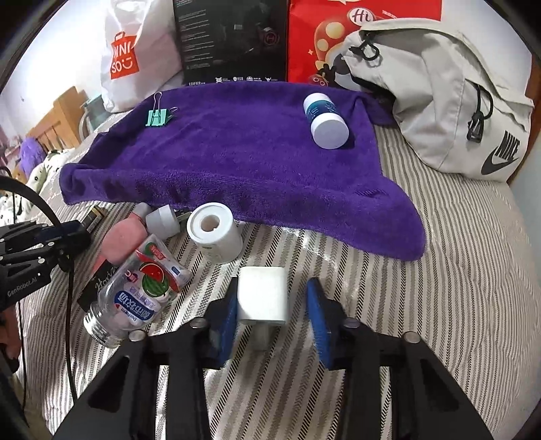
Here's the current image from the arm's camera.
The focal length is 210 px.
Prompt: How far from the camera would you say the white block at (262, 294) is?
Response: approx. 3.7 in

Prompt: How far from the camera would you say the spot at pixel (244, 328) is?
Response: approx. 4.4 in

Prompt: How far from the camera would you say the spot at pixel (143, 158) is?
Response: approx. 7.9 in

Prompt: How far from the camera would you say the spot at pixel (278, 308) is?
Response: approx. 3.6 in

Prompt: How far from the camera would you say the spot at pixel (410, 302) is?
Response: approx. 4.5 in

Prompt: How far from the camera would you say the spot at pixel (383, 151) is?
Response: approx. 8.0 in

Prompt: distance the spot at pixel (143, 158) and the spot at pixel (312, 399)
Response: approx. 10.9 in

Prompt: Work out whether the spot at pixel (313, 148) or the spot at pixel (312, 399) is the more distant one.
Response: the spot at pixel (313, 148)

